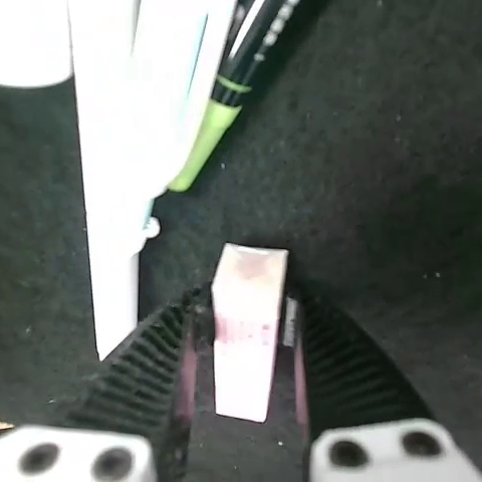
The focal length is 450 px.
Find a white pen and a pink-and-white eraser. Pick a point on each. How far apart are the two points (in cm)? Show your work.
White pen: at (110, 181), depth ≈ 10.6 cm
Pink-and-white eraser: at (247, 331), depth ≈ 12.2 cm
Difference in the image plane ≈ 5.0 cm
Depth difference = 12.2 − 10.6 = 1.6 cm
Straight-line distance = √(difference in the image plane² + depth difference²) = √(5.0² + 1.6²) = 5.2 cm
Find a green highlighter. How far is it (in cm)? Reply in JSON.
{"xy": [213, 142], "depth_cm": 10.0}
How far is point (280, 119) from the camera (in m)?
0.10
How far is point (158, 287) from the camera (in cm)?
14.0
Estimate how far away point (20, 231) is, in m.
0.13
